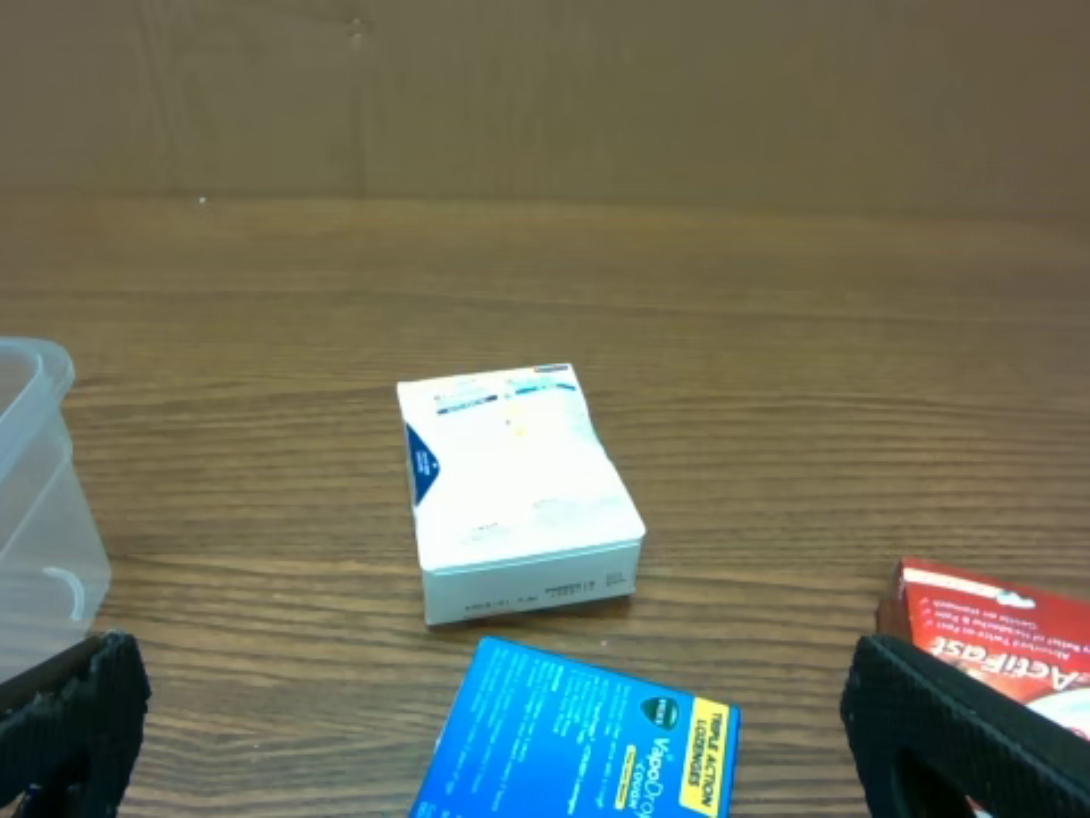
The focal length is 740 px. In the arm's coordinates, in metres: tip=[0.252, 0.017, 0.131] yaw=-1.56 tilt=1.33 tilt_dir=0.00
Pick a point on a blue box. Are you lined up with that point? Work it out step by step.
Blue box: pixel (577, 741)
Where the gripper would land, going straight down: below the image
Offset right in the image: about 0.030 m
Offset up in the image: about 0.052 m
Image right, in the arm's axes = (cos(yaw), sin(yaw)) = (cos(-1.56), sin(-1.56)) = (0.011, -1.000)
Image up, in the arm's axes = (-sin(yaw), cos(yaw)) = (1.000, 0.011)
Move = offset right * image right + offset up * image up = 0.030 * (0.011, -1.000) + 0.052 * (1.000, 0.011) = (0.052, -0.029) m
New position = tip + move = (0.252, 0.017) + (0.052, -0.029) = (0.304, -0.012) m
Distance to move = sqrt(0.052^2 + (-0.029)^2) = 0.060 m
Lined up (within 0.02 m)? 0.060 >= 0.02, so no
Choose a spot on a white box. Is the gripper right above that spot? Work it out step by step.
White box: pixel (527, 523)
Where the gripper would land, going straight down: below the image
Offset right in the image: about 0.017 m
Offset up in the image: about 0.126 m
Image right, in the arm's axes = (cos(yaw), sin(yaw)) = (cos(-1.56), sin(-1.56)) = (0.011, -1.000)
Image up, in the arm's axes = (-sin(yaw), cos(yaw)) = (1.000, 0.011)
Move = offset right * image right + offset up * image up = 0.017 * (0.011, -1.000) + 0.126 * (1.000, 0.011) = (0.126, -0.016) m
New position = tip + move = (0.252, 0.017) + (0.126, -0.016) = (0.378, 0.001) m
Distance to move = sqrt(0.126^2 + (-0.016)^2) = 0.127 m
Lined up (within 0.02 m)? 0.127 >= 0.02, so no
